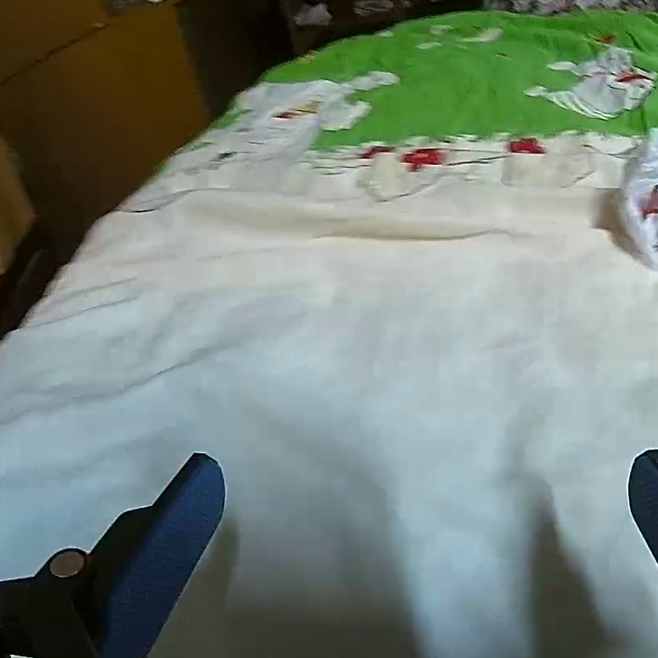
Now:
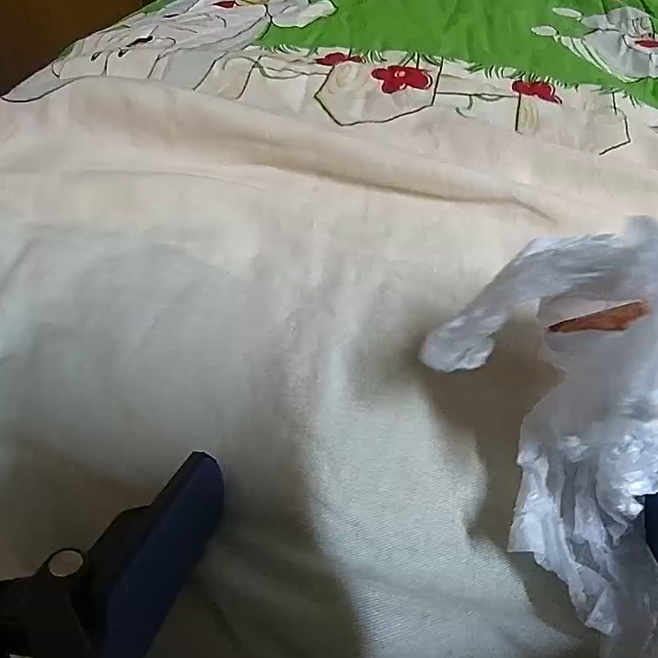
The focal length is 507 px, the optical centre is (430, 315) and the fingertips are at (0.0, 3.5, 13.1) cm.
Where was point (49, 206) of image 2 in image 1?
[190, 280]
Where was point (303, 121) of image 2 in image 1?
[354, 203]
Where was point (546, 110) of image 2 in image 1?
[530, 162]
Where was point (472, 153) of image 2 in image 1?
[472, 205]
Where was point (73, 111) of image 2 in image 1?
[188, 217]
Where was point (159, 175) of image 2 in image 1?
[263, 251]
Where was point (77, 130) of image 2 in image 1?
[193, 229]
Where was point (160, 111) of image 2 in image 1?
[254, 210]
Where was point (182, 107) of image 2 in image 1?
[270, 206]
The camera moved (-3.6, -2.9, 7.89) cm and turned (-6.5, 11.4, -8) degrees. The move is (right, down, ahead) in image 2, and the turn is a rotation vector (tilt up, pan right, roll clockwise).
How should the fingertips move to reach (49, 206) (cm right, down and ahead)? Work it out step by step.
Match in image 1: (190, 280)
Lens distortion: too large to triangulate
Depth by eye ≈ 14.8 cm
Right of the camera ≈ -14.4 cm
Down from the camera ≈ -4.1 cm
Offset = (right, down, depth) - fingertips = (-14.4, -4.1, 14.8) - (0.0, 3.5, 13.1) = (-14.4, -7.6, 1.7) cm
Between the fingers? no
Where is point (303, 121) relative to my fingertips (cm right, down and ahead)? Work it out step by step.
Match in image 1: (354, 203)
Lens distortion: too large to triangulate
Depth by eye ≈ 17.9 cm
Right of the camera ≈ -4.9 cm
Down from the camera ≈ -7.4 cm
Offset = (right, down, depth) - fingertips = (-4.9, -7.4, 17.9) - (0.0, 3.5, 13.1) = (-4.9, -10.9, 4.8) cm
Between the fingers? no
